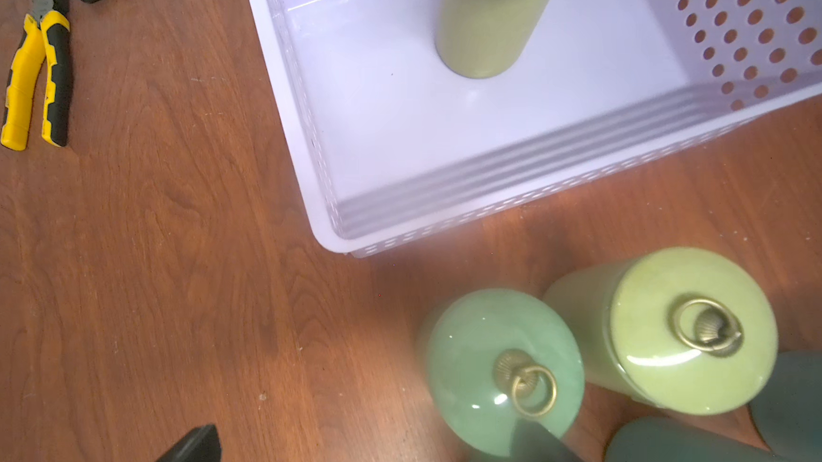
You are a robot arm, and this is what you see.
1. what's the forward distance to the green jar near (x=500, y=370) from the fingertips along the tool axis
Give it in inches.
2 inches
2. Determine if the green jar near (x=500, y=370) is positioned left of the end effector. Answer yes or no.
No
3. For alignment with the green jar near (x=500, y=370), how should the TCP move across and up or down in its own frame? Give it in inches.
Right 3 inches, down 1 inch
